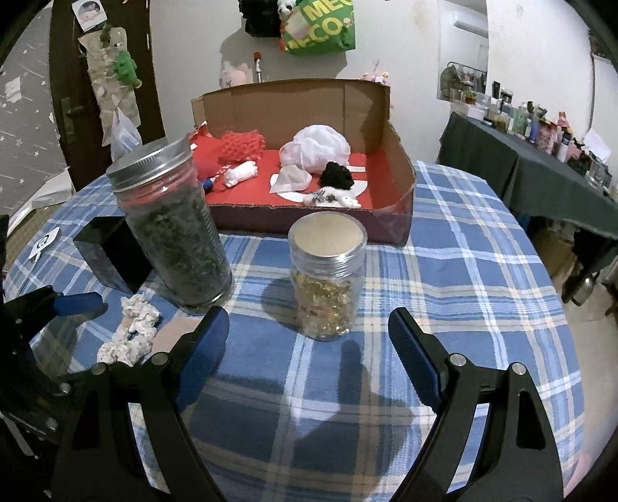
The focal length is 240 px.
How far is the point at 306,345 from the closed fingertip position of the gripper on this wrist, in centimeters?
3.9

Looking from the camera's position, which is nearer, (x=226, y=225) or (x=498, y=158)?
(x=226, y=225)

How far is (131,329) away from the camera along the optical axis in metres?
0.144

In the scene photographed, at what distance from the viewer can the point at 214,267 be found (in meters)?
0.161

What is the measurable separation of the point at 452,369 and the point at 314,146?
30.7 cm

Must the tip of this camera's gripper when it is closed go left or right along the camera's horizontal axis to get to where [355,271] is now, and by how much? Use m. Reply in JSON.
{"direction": "right", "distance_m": 0.023}

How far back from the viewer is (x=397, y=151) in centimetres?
25.1

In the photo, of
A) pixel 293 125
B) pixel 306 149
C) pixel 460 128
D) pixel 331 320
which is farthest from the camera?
pixel 460 128

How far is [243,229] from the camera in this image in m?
0.244

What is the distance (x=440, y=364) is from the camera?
2.58 inches

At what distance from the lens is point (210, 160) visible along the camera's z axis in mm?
400

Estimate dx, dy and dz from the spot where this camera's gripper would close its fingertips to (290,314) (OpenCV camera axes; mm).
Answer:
(-13, 14, 44)

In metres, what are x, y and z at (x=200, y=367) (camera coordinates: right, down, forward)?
(-0.041, 0.047, 0.077)

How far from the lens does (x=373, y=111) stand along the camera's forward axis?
354mm

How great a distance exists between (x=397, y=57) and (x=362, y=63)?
18.5 cm

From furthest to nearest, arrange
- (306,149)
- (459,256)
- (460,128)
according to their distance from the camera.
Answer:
(460,128) > (306,149) > (459,256)

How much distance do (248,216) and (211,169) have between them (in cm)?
19.0

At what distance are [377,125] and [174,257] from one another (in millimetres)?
383

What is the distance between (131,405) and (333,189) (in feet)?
0.972

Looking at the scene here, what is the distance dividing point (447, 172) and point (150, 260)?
45.0 cm

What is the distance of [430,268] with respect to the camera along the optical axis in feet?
0.648

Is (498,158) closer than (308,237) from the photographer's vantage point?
No

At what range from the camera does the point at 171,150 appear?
0.103 meters

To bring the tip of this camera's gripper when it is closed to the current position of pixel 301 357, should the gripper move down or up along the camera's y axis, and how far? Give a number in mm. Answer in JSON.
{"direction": "down", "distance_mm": 37}

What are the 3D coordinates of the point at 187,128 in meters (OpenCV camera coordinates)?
(-0.811, -0.808, 1.337)

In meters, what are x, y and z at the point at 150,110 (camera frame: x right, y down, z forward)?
(-1.060, -0.922, 1.165)

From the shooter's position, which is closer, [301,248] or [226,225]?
[301,248]
